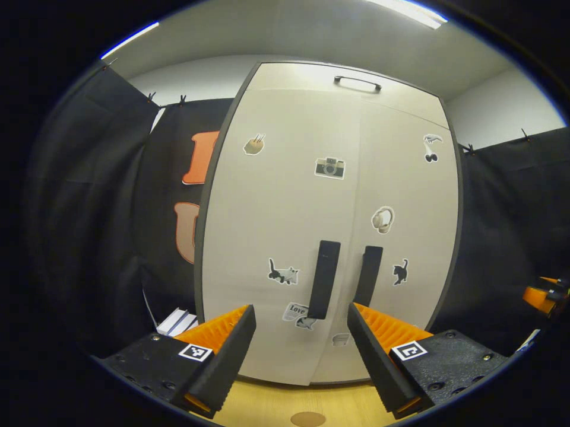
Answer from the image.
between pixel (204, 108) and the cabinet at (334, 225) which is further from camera Pixel (204, 108)
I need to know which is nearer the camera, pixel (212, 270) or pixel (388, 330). Pixel (388, 330)
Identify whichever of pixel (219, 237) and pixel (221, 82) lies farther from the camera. Pixel (221, 82)
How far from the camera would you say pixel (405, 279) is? About 27.5 centimeters
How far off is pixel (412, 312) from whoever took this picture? About 26.9 centimeters
